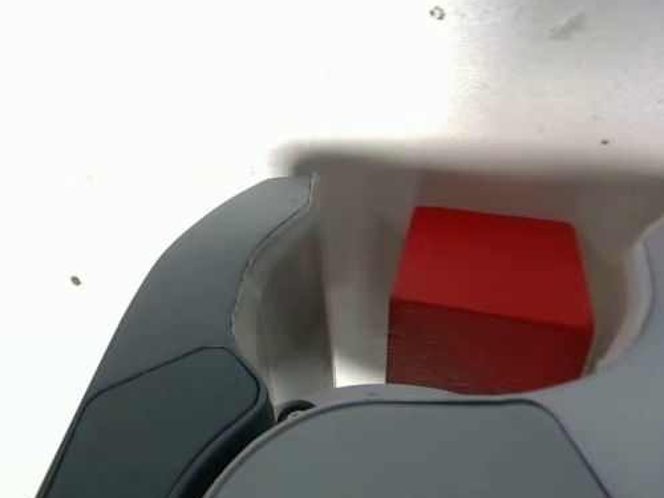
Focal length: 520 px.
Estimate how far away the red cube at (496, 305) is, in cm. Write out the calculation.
Actual span ≈ 3.9 cm
Edge pixels: (392, 294), (592, 316)
Apparent span = √((592 - 392)² + (316 - 294)²) = 201 px
Distance from the camera = focal length · actual span / apparent span = 520 · 3.9 / 201 = 10.1 cm
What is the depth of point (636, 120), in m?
0.113
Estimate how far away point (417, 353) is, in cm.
11.5
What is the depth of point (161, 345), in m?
0.077
